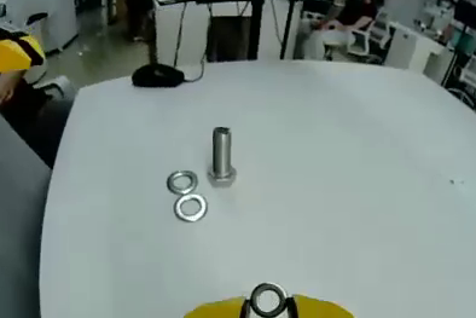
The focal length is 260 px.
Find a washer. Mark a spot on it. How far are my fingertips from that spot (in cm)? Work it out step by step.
Where the fingertips would meet: at (281, 287), depth ≈ 12.8 cm
Washer: at (197, 197), depth ≈ 27.3 cm
Forward = object depth - fingertip depth = 27.3 - 12.8 = 14.5 cm
Right of the fingertips ≈ -7.9 cm
Down from the fingertips ≈ -3.9 cm
Straight-line distance = sqrt(forward^2 + right^2 + down^2) = sqrt(14.5^2 + (-7.9)^2 + (-3.9)^2) = 17.0 cm
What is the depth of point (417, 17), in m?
3.605
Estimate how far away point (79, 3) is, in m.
3.146
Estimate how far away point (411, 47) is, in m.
2.455
